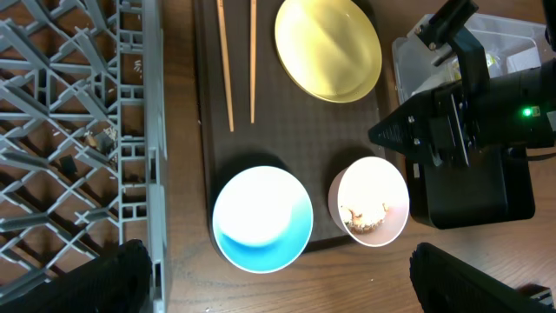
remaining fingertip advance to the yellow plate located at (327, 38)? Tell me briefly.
410 mm from the fingertips.
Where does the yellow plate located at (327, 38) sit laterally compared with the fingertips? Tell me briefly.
My estimate is 73 mm right.
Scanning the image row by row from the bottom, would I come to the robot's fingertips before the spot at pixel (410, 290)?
No.
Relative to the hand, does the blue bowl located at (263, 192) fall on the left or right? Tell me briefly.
Hmm, left.
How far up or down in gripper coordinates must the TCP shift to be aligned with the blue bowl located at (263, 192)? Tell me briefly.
You'd move 129 mm down.
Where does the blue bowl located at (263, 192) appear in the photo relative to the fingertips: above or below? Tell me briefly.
In the photo, the blue bowl located at (263, 192) is above the fingertips.
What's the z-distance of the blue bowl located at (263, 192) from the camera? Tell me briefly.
364 mm or so.
